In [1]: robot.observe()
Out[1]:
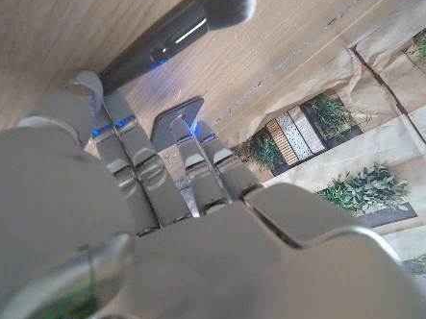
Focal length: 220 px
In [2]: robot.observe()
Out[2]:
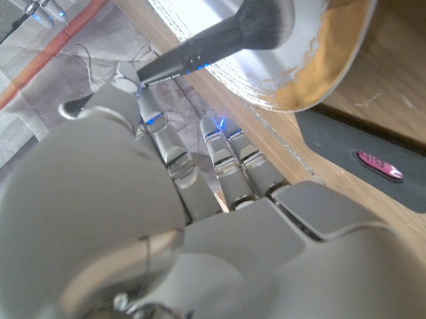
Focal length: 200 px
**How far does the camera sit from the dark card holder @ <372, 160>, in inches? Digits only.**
5.6

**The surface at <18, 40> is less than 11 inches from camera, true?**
no

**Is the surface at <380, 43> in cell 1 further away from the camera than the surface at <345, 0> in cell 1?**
yes

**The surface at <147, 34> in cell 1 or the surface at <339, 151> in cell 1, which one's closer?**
surface at <147, 34> in cell 1

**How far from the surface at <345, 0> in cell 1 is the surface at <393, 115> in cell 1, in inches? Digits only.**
13.1

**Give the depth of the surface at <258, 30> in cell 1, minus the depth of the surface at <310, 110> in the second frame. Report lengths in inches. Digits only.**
2.4

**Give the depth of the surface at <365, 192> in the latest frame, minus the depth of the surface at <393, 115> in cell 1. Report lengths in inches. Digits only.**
-13.2

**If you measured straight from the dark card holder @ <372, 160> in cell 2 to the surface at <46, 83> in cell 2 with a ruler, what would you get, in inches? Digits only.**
31.6

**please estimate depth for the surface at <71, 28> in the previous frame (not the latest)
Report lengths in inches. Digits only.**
3.6

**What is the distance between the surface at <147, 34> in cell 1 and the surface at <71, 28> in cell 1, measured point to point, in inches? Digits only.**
1.5

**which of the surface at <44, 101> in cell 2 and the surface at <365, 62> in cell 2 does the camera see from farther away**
surface at <44, 101> in cell 2

